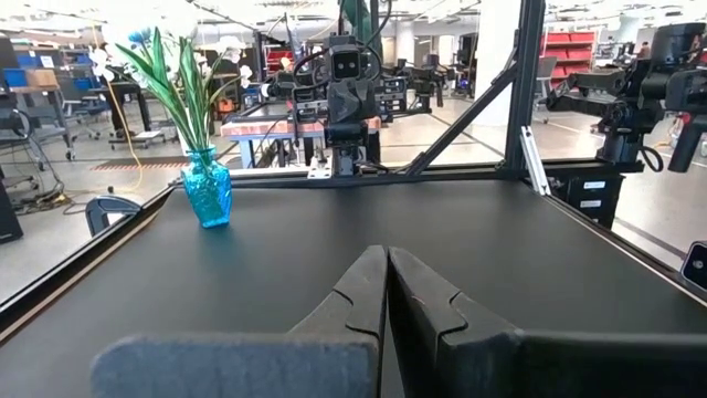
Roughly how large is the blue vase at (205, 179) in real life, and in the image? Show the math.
Actual span ≈ 12.4 cm
Endpoints: (200, 150), (215, 225)
Span in pixels = √((215 − 200)² + (225 − 150)²) = 76 px
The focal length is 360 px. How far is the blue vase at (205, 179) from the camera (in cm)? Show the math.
Distance from the camera = focal length × actual span ÷ span in pixels = 360 × 12.4 ÷ 76 = 58.7 cm
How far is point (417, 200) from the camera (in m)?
0.663
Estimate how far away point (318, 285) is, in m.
0.423
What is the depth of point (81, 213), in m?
2.981
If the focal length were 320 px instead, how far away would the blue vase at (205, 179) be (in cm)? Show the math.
Distance from the camera = focal length × actual span ÷ span in pixels = 320 × 12.4 ÷ 76 = 52.2 cm
